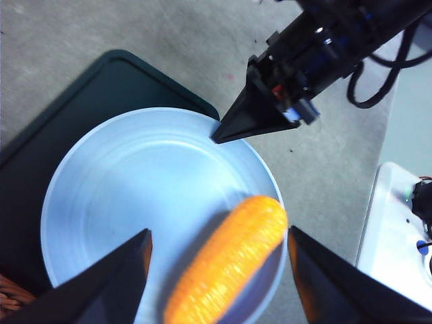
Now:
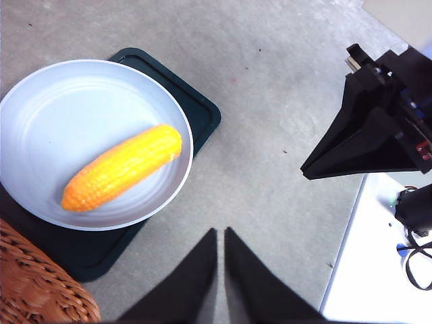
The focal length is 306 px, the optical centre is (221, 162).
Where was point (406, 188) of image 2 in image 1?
[420, 179]
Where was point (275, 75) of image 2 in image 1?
hidden
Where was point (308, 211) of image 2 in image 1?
[320, 214]
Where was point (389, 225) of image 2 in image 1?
[407, 221]
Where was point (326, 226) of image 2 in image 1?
[341, 229]
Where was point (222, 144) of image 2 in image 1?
hidden
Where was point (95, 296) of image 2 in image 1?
out of view
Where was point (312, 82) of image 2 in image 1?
hidden
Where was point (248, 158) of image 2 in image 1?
hidden
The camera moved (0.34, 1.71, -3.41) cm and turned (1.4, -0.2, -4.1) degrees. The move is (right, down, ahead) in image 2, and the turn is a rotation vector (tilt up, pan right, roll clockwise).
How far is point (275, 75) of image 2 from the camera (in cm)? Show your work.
Same point in image 1: hidden, so can't triangulate
Depth by eye ~ 50.8 cm
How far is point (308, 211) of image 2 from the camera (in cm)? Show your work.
Same point in image 1: (320, 214)
Lens distortion: small
Without the rotation = (320, 214) rotated by (-1.4, 0.2, 4.1) degrees = (317, 229)
Parallax in y = 229 - 211 = 18 px
Pixels from centre = 229 - 162 = 67 px
Depth = (focal length * move down - pixels from centre * move ahead) / parallax = (306 * 1.71 - 67 * (-3.41)) / 18 = (523.26 - (-228.47)) / 18 = 751.73 / 18 = 41.8 cm
